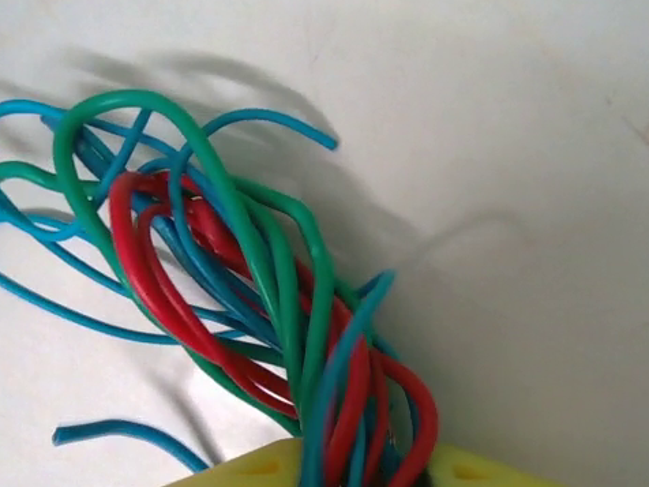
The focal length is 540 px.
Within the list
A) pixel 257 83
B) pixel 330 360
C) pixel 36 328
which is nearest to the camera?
pixel 330 360

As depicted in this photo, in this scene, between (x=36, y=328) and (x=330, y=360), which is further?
(x=36, y=328)

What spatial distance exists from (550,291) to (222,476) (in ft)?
0.193

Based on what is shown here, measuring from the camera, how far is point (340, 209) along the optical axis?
98 mm

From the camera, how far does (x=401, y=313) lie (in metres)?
0.095

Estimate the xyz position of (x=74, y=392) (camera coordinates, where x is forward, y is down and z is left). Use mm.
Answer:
(124, 34, 57)

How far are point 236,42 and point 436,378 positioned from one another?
71mm

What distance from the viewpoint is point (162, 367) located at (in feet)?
0.376

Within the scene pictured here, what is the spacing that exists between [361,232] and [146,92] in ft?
0.149

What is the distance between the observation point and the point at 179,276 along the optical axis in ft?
0.361

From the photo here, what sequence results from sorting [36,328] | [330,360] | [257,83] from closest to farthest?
[330,360] < [257,83] < [36,328]

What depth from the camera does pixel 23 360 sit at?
0.128 metres

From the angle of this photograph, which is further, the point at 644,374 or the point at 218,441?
the point at 218,441

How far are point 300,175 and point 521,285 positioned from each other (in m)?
0.044

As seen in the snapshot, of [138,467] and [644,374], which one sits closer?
[644,374]

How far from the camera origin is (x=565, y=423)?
8.7cm

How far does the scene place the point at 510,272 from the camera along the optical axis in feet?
0.289

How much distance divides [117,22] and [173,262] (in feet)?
0.158

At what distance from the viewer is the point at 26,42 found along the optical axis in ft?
0.390

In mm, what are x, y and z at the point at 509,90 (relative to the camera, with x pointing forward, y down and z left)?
(86, -25, -30)

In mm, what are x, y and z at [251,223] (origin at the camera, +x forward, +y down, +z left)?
(89, -3, 12)

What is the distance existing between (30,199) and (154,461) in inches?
2.51

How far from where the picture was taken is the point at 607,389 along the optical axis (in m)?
0.084
